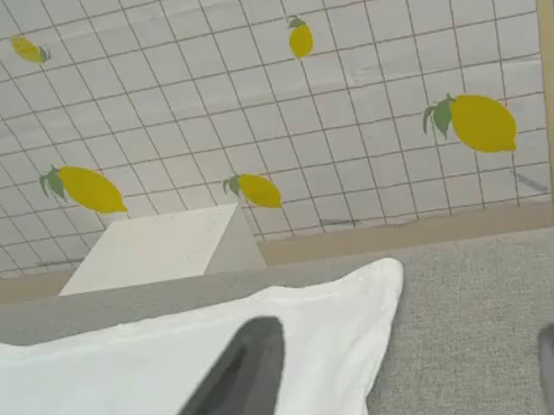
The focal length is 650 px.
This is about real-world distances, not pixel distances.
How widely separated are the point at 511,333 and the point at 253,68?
2.120 ft

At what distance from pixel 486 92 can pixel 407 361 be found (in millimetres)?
594

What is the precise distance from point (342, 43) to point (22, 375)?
575 mm

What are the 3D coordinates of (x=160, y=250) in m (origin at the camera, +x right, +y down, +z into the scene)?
(-0.162, 0.064, 0.961)

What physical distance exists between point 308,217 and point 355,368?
2.258ft

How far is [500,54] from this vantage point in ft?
2.559

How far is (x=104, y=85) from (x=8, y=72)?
133 mm

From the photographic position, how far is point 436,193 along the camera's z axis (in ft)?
2.975

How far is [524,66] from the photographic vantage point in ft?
2.555

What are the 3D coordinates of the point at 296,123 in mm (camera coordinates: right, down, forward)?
(30, -112, 906)

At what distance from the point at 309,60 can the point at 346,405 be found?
0.630 meters

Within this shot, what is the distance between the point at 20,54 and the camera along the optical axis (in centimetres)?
95.2

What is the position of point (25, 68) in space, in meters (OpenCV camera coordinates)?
(-0.332, -0.183, 0.961)

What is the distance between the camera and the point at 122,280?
927 millimetres

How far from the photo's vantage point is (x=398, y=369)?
297 millimetres

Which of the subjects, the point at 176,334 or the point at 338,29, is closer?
the point at 176,334

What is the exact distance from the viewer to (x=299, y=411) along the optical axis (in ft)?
0.963

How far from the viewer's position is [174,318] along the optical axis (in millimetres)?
396

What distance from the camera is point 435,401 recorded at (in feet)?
0.891
